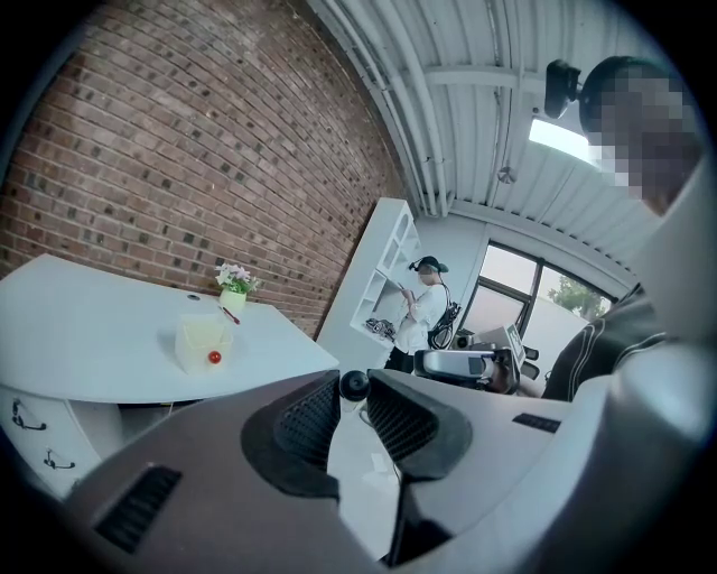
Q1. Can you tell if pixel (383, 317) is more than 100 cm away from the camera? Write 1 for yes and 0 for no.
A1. 1

